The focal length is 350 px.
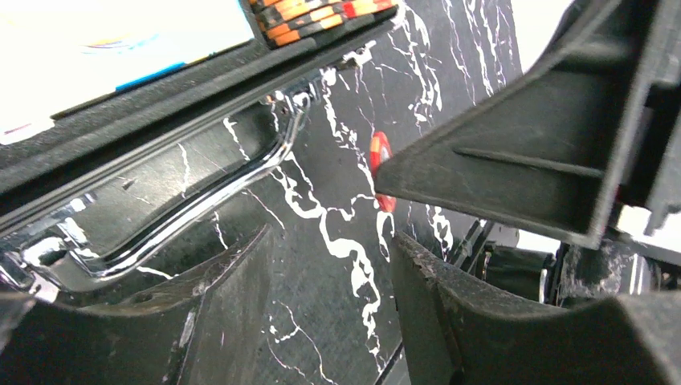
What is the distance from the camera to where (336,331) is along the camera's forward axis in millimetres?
218

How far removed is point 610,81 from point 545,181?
1.48 inches

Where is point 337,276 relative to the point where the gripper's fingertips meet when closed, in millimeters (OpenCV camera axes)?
(4, 32, 67)

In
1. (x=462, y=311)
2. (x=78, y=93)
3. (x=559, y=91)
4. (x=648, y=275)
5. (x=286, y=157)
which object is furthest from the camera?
(x=648, y=275)

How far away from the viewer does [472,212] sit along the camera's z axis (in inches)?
5.26

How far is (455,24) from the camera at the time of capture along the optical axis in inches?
12.34

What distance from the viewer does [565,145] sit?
119 millimetres

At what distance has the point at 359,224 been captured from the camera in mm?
229

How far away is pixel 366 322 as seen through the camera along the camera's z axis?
238 mm

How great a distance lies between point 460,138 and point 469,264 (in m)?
0.24

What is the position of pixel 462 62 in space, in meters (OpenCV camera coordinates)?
(0.120, -0.126, 0.325)

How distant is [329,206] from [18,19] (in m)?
0.15

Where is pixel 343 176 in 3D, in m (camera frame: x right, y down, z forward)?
(0.006, -0.012, 0.217)

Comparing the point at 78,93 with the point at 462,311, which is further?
the point at 78,93

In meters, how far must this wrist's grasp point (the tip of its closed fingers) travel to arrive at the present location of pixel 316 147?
0.07

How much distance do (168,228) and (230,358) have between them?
0.07 m

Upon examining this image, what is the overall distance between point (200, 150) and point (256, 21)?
2.31 inches

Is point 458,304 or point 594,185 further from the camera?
point 594,185

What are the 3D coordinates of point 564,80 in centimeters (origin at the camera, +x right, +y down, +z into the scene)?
(7.9, -4.0, 11.8)

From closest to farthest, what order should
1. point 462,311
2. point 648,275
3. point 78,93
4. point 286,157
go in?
1. point 462,311
2. point 78,93
3. point 286,157
4. point 648,275

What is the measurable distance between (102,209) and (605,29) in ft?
0.60

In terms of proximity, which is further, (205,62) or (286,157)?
(286,157)

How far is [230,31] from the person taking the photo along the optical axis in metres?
0.13

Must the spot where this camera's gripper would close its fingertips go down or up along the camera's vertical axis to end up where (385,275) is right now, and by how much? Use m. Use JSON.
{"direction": "down", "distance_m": 0.040}

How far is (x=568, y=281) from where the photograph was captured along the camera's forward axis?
28.3cm

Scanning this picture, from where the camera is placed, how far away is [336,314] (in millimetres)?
217

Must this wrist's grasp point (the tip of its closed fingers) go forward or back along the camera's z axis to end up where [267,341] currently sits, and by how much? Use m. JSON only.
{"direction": "forward", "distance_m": 0.032}
